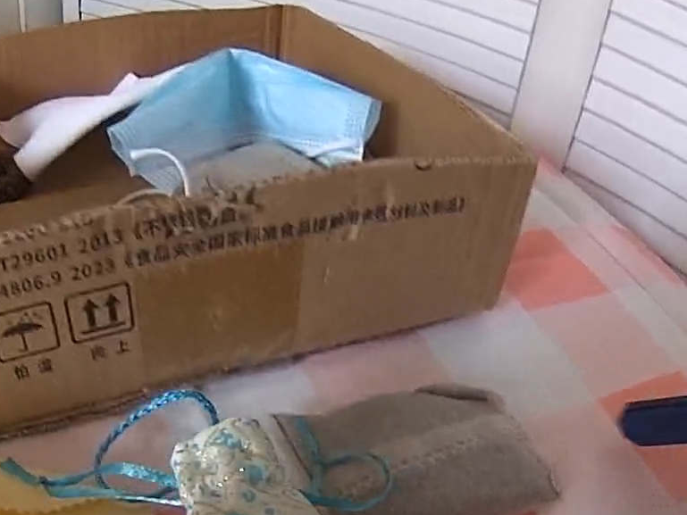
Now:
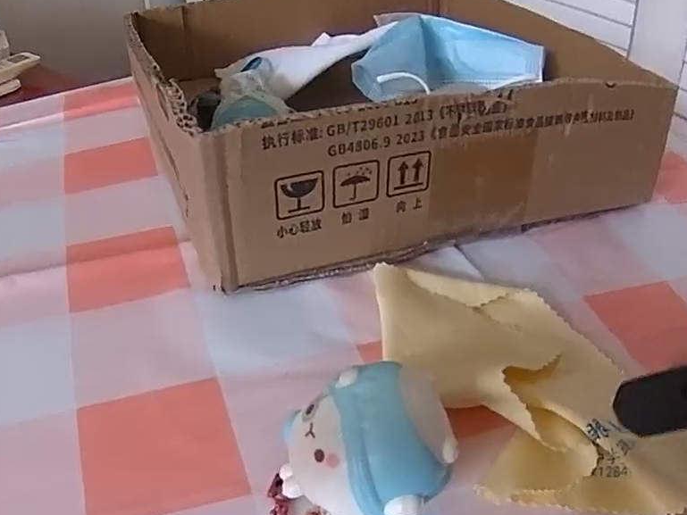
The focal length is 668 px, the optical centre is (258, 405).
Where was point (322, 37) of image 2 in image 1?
[127, 78]
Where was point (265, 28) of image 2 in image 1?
[59, 70]
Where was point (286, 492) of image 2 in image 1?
out of view
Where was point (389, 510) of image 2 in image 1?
out of view
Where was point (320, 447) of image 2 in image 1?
out of view
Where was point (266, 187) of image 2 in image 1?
out of view
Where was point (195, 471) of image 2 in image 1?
out of view
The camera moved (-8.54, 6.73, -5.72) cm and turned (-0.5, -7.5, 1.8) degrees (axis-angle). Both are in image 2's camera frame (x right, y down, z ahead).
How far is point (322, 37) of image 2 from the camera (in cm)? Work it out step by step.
Same point in image 1: (127, 78)
Lens distortion: too large to triangulate
Estimated depth ≈ 43.7 cm
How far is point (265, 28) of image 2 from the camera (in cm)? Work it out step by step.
Same point in image 1: (59, 70)
Lens distortion: too large to triangulate
Estimated depth ≈ 42.4 cm
